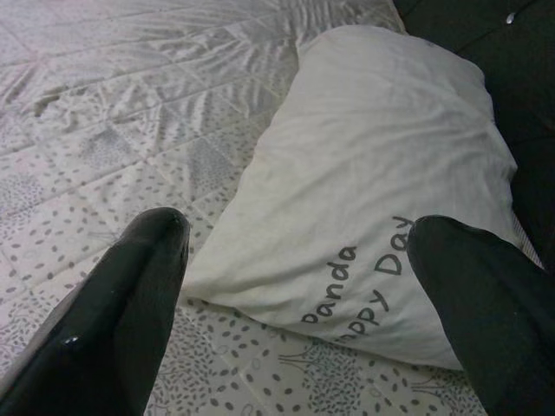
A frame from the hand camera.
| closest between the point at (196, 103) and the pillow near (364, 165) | pillow near (364, 165) |
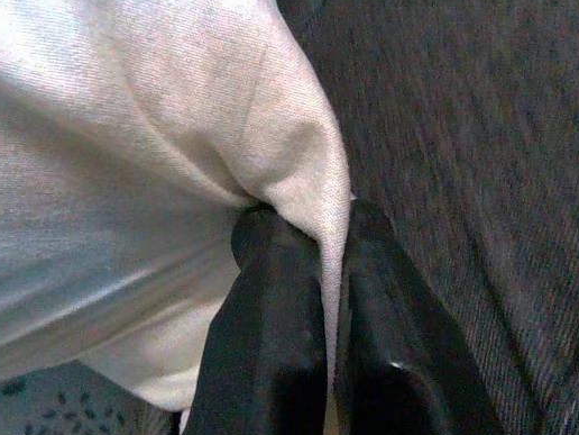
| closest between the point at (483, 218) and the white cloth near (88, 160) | white cloth near (88, 160) |
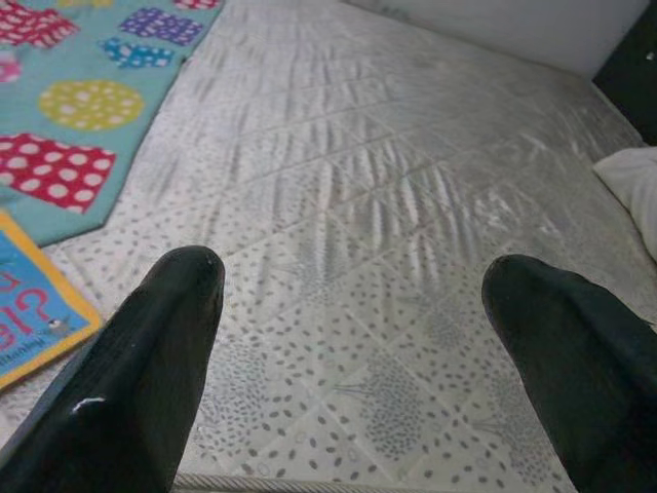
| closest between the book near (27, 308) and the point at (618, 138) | book near (27, 308) |
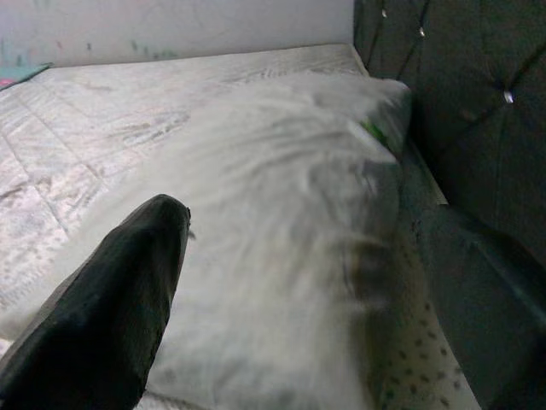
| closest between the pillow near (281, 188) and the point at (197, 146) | pillow near (281, 188) |
